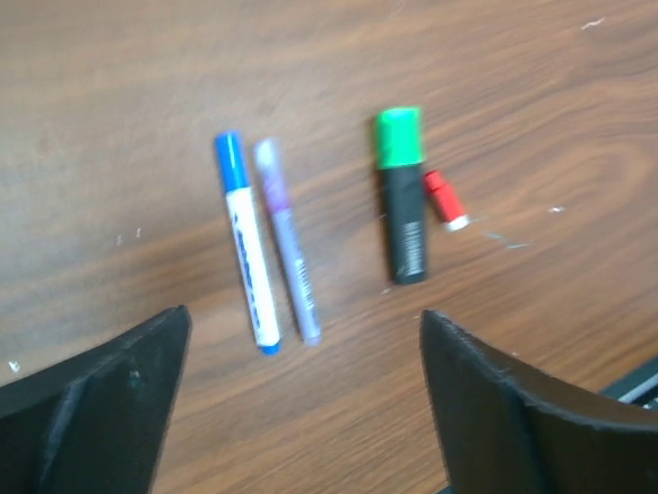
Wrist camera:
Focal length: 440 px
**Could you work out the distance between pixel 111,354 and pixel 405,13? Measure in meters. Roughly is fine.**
0.26 m

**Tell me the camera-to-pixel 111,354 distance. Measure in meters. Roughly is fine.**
0.10 m

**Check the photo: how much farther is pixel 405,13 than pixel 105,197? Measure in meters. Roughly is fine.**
0.05 m

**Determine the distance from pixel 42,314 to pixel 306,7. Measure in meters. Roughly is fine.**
0.21 m

